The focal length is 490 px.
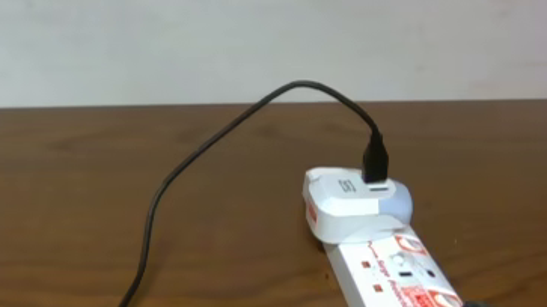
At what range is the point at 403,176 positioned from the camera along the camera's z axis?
1.629 feet

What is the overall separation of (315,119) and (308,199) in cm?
24.7

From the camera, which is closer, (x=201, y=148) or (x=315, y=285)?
(x=315, y=285)

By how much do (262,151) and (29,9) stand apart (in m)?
0.312

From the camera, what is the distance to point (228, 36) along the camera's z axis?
23.12 inches

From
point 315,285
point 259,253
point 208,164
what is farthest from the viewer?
point 208,164

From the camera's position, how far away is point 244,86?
0.622 meters

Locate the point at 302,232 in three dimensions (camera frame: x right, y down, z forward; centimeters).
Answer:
(2.2, 6.5, 40.7)

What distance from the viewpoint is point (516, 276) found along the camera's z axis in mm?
382

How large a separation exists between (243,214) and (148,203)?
0.085 metres

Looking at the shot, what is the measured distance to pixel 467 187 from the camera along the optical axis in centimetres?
48.8

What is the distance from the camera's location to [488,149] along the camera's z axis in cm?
56.2

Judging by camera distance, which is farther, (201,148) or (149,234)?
(201,148)

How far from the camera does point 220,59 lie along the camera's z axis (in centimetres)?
59.9

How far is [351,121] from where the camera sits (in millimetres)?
605

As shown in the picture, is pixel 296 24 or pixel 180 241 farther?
pixel 296 24

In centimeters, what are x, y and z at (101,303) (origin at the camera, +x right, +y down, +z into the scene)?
(-11.7, 10.2, 31.5)

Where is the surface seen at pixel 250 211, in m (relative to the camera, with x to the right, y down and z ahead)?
(-0.021, 0.051, 0.427)

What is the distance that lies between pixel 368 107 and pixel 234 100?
16.8cm

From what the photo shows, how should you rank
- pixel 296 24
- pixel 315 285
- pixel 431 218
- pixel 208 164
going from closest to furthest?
pixel 315 285, pixel 431 218, pixel 208 164, pixel 296 24

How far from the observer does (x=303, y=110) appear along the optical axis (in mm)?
624

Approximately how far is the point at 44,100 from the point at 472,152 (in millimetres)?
498

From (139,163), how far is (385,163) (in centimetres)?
24.5
